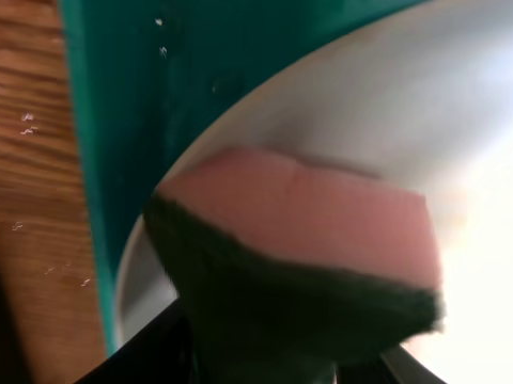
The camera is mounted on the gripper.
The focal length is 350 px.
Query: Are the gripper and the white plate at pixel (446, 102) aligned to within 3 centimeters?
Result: No
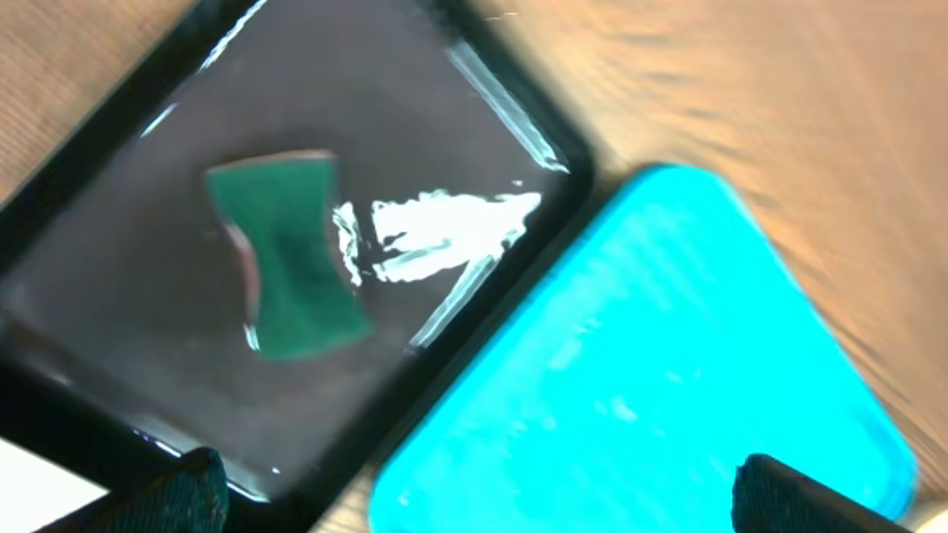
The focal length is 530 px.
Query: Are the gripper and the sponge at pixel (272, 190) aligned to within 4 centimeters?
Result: No
